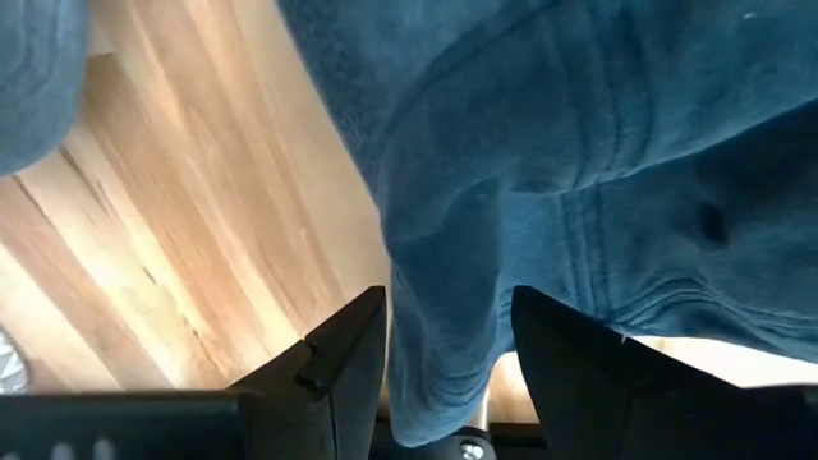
The gripper must shift which way to line up with the hat @ (44, 24), left or right?
=> left
Figure out if the end effector must move up or down in its own image frame to point at the hat @ (44, 24).
=> up
Find the distance between the hat @ (44, 24) and the camera. Measure in centimeters.
=> 12.7
